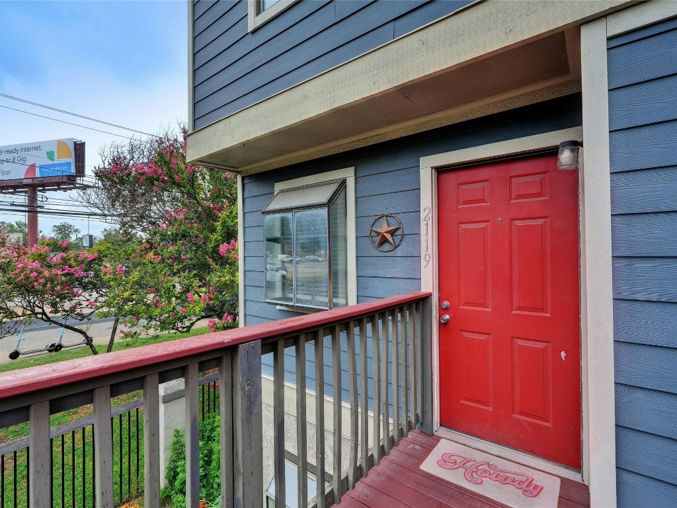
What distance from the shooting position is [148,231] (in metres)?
7.27

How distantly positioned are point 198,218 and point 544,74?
6.27 m

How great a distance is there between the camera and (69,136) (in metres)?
18.5

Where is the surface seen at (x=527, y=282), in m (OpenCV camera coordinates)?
(1.18, 0.18, 2.06)

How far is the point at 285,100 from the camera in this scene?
96.0 inches

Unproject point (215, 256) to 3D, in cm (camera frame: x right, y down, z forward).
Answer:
(-243, 5, 648)

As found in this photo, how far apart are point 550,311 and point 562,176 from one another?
2.63ft

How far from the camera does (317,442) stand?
1445 millimetres

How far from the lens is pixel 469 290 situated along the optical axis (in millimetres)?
2262

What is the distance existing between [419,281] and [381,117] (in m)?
1.21

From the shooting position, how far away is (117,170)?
7438 mm

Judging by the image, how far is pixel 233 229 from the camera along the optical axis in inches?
253

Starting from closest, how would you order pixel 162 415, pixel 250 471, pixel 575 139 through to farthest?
pixel 250 471, pixel 575 139, pixel 162 415

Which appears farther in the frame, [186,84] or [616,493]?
[186,84]

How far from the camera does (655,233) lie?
1.24 meters

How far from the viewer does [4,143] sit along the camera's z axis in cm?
2042

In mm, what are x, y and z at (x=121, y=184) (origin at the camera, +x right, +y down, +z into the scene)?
(-5003, -1590, 7547)

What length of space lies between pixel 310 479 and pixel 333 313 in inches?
86.3

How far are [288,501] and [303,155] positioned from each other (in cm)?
293

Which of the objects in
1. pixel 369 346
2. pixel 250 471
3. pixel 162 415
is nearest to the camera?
pixel 250 471

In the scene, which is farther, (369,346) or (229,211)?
(229,211)

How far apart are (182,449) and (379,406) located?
291cm
